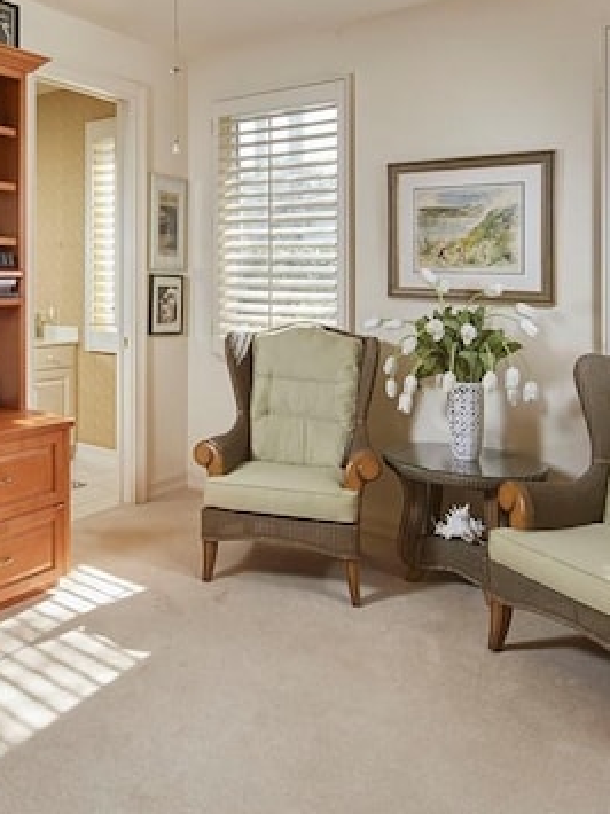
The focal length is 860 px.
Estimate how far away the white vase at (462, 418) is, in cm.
363.5
